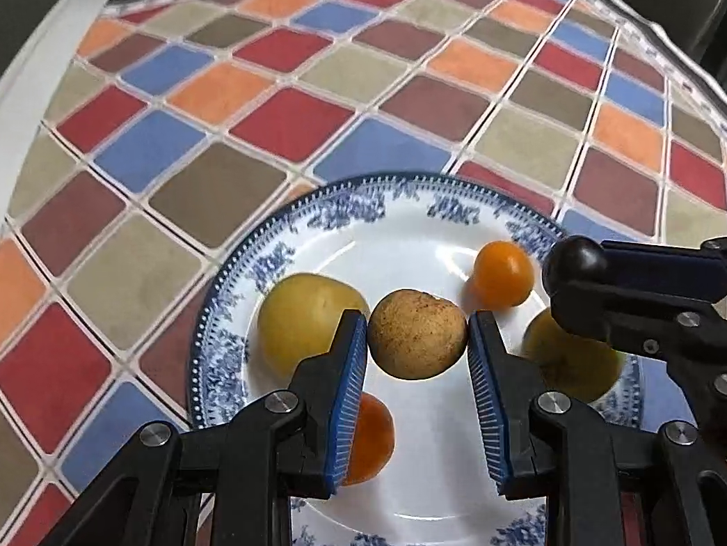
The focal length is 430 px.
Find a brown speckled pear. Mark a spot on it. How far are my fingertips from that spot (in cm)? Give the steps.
Where the fingertips would meet: pixel (416, 326), depth ≈ 13.1 cm
Brown speckled pear: pixel (417, 333), depth ≈ 11.0 cm
Ahead = object depth - fingertip depth = 11.0 - 13.1 = -2.1 cm
Right of the fingertips ≈ 0.0 cm
Down from the fingertips ≈ -0.4 cm
Total distance = √(ahead² + right² + down²) = √((-2.1)² + 0.0² + (-0.4)²) = 2.1 cm
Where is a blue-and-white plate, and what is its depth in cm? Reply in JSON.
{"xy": [311, 242], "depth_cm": 21.7}
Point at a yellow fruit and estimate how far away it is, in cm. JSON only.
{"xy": [300, 319], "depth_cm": 15.3}
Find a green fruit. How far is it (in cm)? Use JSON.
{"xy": [568, 368], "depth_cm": 16.2}
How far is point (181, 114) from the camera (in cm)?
27.8
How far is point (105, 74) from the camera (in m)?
0.302
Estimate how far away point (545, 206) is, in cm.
26.6
